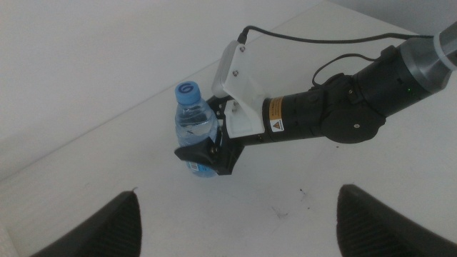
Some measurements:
Relative to where the hand is now, is the bottle @ (195,123) left or right? Tell me briefly.

Left, no doubt.

How far does the TCP still need to travel forward to reach the level of the bottle @ (195,123), in meters? Tell me briefly.

Roughly 0.298m.

